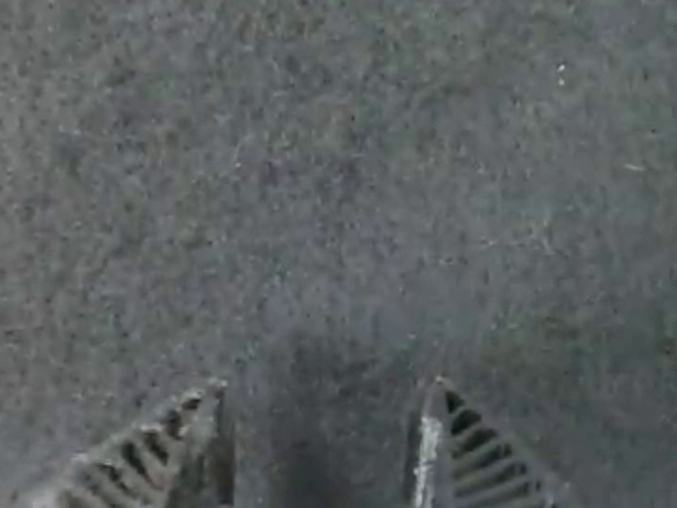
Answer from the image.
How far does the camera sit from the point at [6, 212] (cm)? ~15.6 centimeters
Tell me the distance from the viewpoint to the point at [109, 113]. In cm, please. ~15.8 centimeters
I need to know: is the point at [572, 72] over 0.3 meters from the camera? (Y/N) N
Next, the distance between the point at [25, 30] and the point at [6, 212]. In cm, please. ~3.5 centimeters
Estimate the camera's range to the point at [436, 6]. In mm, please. ~159 millimeters
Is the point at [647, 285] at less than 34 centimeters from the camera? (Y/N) Y
